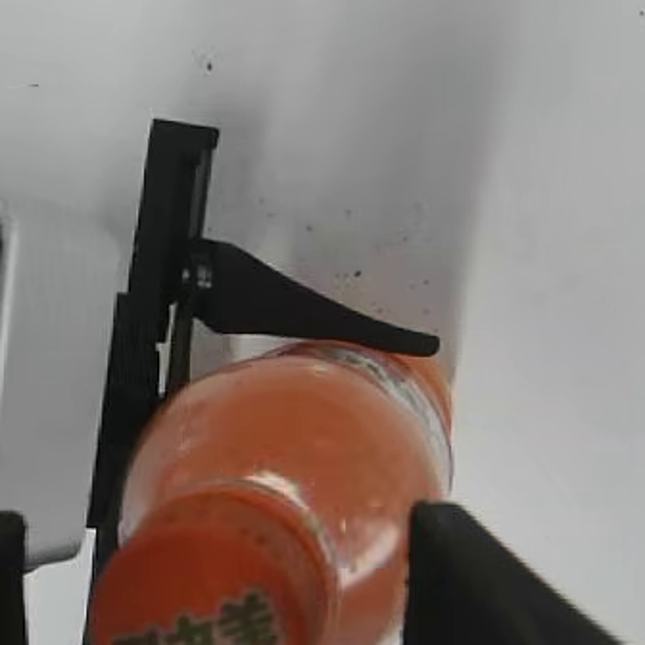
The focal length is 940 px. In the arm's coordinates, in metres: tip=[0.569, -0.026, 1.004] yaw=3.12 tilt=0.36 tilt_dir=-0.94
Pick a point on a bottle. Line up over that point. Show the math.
Bottle: at (254, 578)
Spot straight below the gripper: (218, 578)
Gap right in the image ≈ 0.005 m
Gap up in the image ≈ 0.002 m
Image right, in the arm's axes = (cos(yaw), sin(yaw)) = (cos(3.12), sin(3.12)) = (-1.000, 0.022)
Image up, in the arm's axes = (-sin(yaw), cos(yaw)) = (-0.022, -1.000)
Move = gap right × image right + gap up × image up = 0.005 × (-1.000, 0.022) + 0.002 × (-0.022, -1.000) = (-0.005, -0.002) m
Goal = tip + move = (0.569, -0.026) + (-0.005, -0.002) = (0.564, -0.028) m
Length of the move = √((-0.005)² + (-0.002)²) = 0.005 m
Lined up before the move (within 0.02 m)? 0.005 < 0.02, so yes
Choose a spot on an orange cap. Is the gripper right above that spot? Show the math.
Orange cap: at (208, 611)
Spot straight below the gripper: (218, 578)
Gap right in the image ≈ -0.001 m
Gap up in the image ≈ -0.002 m
Image right, in the arm's axes = (cos(yaw), sin(yaw)) = (cos(3.12), sin(3.12)) = (-1.000, 0.022)
Image up, in the arm's axes = (-sin(yaw), cos(yaw)) = (-0.022, -1.000)
Move = gap right × image right + gap up × image up = -0.001 × (-1.000, 0.022) + (-0.002) × (-0.022, -1.000) = (0.001, 0.002) m
Goal = tip + move = (0.569, -0.026) + (0.001, 0.002) = (0.570, -0.024) m
Length of the move = √(0.001² + 0.002²) = 0.002 m
Lined up (within 0.02 m)? 0.002 < 0.02, so yes
